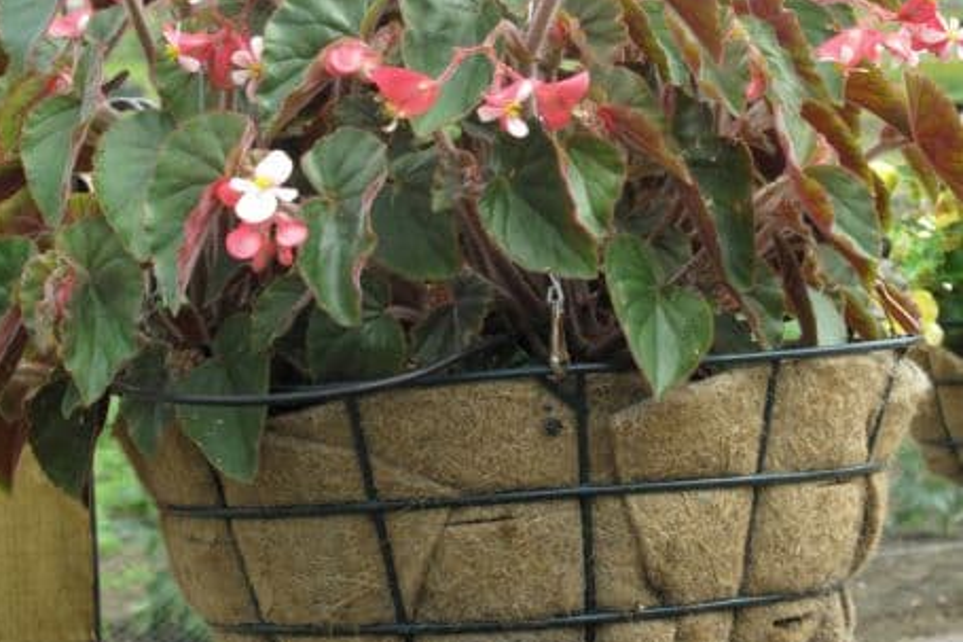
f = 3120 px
the black metal basket frame at 521,496 depth estimate (meters) ... 1.5
the basket rim at 489,373 depth from viewpoint (meters) ... 1.5
the coconut fiber liner at 542,543 depth from viewpoint (meters) ... 1.5
line length pixel 56,162 to pixel 200,56 (meters) ... 0.1
the plant trailing over basket edge at 407,102 / pixel 49,172 distance (meters) ... 0.2
the coconut fiber liner at 542,543–the basket rim at 489,373 distance (meters) ... 0.1
pixel 49,172 depth from viewpoint (meters) ... 1.5
